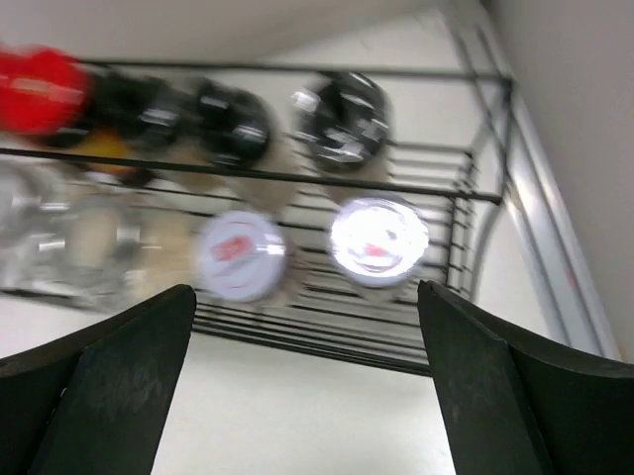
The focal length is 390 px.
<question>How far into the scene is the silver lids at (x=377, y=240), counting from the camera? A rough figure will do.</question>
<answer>I'd estimate 9 inches.</answer>
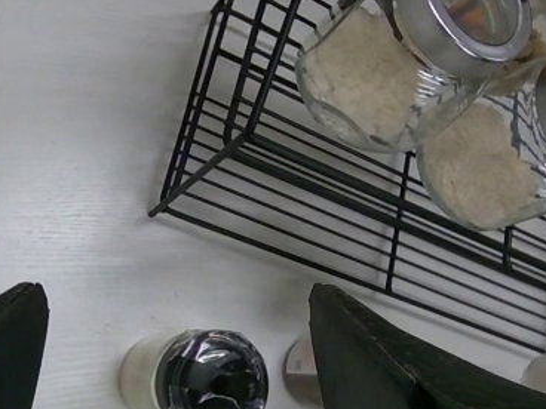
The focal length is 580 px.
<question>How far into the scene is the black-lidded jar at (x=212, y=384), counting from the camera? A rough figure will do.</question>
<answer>I'd estimate 12 inches.</answer>
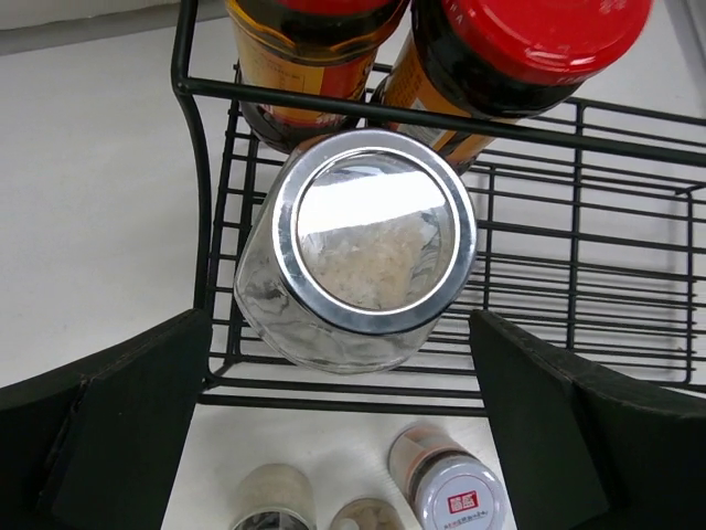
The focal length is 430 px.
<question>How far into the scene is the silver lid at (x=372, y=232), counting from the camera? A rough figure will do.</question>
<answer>I'd estimate 6 inches.</answer>
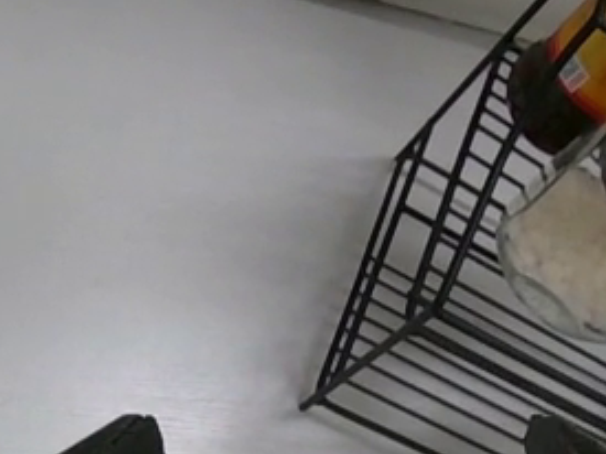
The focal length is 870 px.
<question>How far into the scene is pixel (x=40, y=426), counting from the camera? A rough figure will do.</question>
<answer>I'd estimate 18 inches.</answer>
